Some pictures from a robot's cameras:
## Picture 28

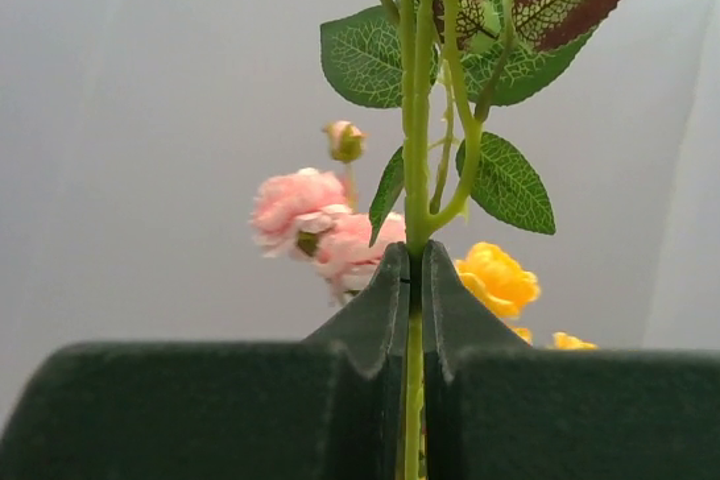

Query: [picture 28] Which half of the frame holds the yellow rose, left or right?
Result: right
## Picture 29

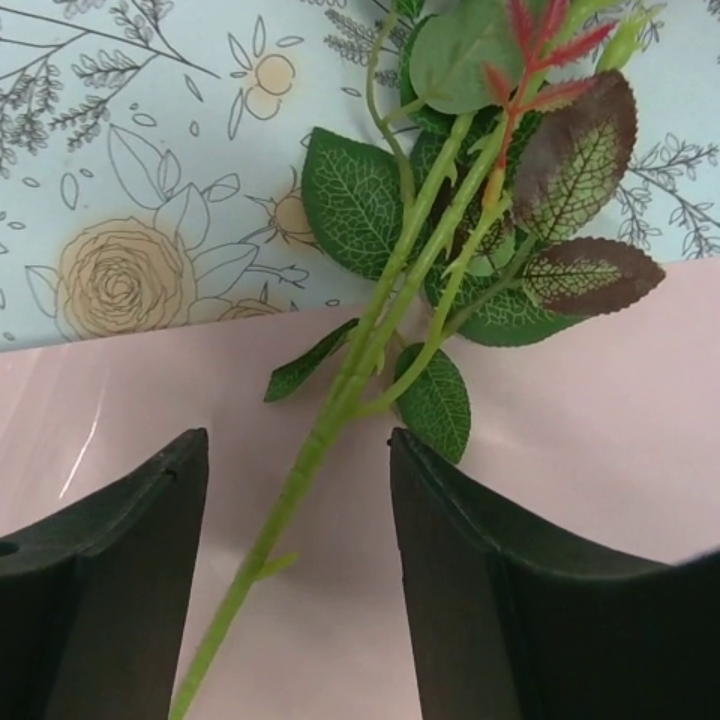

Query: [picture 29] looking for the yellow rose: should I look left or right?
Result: left
